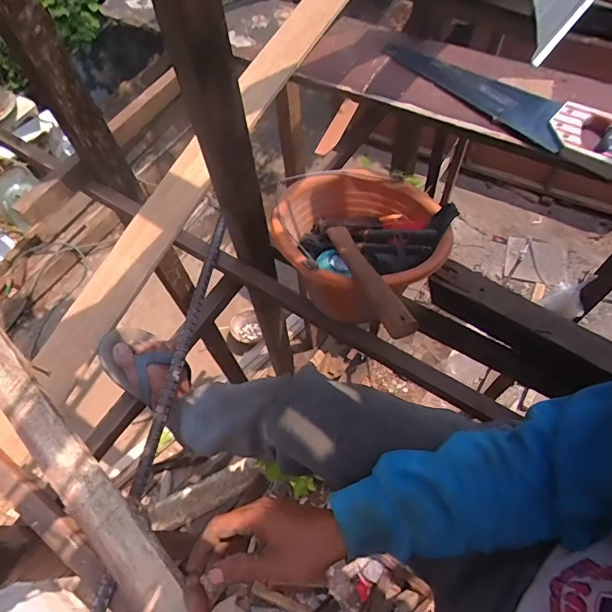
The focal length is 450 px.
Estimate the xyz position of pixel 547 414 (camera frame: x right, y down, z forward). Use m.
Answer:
(0.240, 0.108, 0.447)

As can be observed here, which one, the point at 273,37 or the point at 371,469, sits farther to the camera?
the point at 273,37

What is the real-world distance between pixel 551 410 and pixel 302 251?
1.179 ft

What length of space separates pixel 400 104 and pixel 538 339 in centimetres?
54.3

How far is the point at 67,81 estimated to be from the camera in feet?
2.502

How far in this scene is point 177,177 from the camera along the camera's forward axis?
88.6 cm

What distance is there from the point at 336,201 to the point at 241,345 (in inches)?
86.19

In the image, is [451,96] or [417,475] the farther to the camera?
[451,96]

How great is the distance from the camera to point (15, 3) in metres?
0.649

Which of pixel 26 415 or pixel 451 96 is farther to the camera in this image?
pixel 451 96

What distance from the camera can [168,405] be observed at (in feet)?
2.328

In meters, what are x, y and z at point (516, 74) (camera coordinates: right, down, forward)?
(0.395, -0.434, 0.852)

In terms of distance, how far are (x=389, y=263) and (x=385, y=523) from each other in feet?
1.233

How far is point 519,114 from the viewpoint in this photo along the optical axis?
824mm

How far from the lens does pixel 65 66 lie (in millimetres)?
748

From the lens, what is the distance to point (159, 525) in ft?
6.893

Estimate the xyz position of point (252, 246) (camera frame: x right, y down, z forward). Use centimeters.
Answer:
(-9.2, -10.2, 77.7)

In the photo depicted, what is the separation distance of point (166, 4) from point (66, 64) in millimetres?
414

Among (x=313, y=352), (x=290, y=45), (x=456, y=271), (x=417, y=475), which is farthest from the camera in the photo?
(x=313, y=352)

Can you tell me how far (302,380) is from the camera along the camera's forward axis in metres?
0.480

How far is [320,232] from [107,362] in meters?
0.404

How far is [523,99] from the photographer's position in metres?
0.843

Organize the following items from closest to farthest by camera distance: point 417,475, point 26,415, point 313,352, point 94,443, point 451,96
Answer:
point 417,475 → point 26,415 → point 94,443 → point 451,96 → point 313,352
